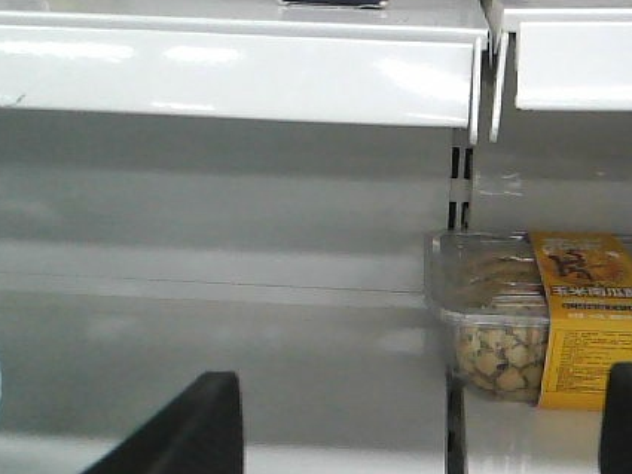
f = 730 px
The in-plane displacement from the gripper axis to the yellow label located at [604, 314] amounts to 12.6 cm to the right and 15.8 cm down.
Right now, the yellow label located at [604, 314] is 39.8 cm from the gripper tips.
